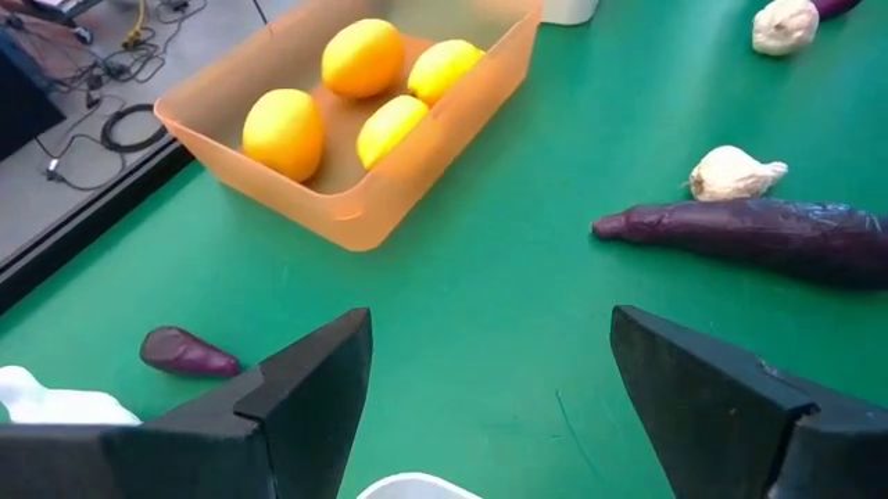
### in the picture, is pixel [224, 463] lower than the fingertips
Yes.

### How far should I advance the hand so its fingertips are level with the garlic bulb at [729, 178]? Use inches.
6.9 in forward.

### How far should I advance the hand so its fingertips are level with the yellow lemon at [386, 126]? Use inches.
8.9 in forward.

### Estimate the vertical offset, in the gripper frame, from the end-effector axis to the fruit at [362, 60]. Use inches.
The gripper's vertical error to the fruit at [362, 60], expressed in its own frame, is 3.2 in up.

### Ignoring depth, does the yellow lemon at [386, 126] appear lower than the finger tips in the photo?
No.

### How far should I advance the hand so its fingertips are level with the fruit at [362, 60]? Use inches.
11.9 in forward.

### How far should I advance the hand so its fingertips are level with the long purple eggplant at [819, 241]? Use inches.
5.1 in forward.

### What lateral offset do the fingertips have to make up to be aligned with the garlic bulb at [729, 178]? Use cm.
It's 16.0 cm right.

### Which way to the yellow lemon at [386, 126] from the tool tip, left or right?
I'd say left.

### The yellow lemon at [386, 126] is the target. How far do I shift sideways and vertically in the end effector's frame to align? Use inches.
The gripper should go 2.1 in left and 1.3 in up.

